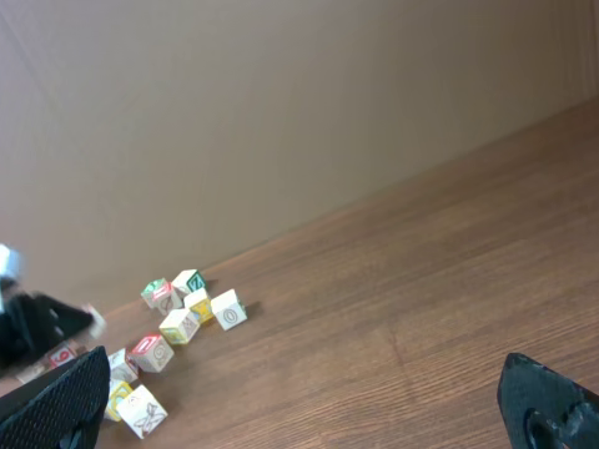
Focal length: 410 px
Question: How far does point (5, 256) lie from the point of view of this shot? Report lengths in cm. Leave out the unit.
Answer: 43.0

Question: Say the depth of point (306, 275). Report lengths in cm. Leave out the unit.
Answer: 50.2

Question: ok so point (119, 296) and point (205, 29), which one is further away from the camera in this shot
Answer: point (119, 296)

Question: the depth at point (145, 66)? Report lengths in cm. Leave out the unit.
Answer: 53.6

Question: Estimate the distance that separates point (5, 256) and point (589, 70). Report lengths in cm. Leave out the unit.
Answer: 80.0

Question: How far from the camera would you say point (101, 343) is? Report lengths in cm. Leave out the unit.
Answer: 57.4

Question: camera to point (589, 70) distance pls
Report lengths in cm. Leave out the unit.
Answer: 58.5

